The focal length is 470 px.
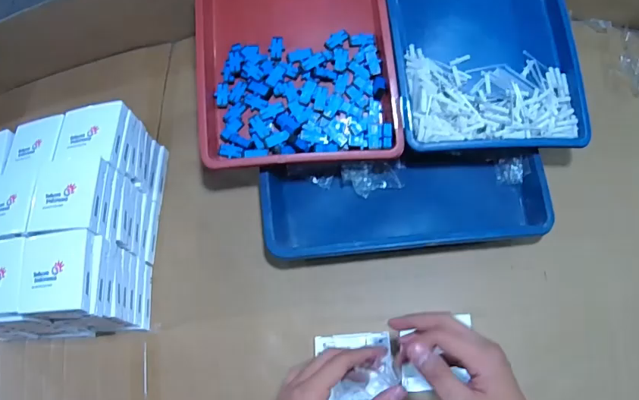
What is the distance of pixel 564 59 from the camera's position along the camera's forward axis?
53.7 cm

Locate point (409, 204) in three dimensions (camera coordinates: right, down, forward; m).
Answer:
(0.110, 0.003, 0.574)

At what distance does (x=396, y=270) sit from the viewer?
1.819ft

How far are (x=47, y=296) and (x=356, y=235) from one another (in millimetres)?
351

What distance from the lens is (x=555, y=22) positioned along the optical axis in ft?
1.772

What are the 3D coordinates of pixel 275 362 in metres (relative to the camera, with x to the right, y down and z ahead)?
(-0.052, 0.191, 0.527)

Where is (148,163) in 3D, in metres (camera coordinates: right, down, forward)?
(-0.227, -0.056, 0.601)

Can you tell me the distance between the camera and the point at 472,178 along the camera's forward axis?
0.594 meters

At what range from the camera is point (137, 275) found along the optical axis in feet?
1.804

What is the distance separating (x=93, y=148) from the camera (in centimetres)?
49.8

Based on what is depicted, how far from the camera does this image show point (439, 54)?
573 millimetres

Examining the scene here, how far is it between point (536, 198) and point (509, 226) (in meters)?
0.054

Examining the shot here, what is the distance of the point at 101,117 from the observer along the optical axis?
0.523 metres

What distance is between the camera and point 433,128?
0.546 m

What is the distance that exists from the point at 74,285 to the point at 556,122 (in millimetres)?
582
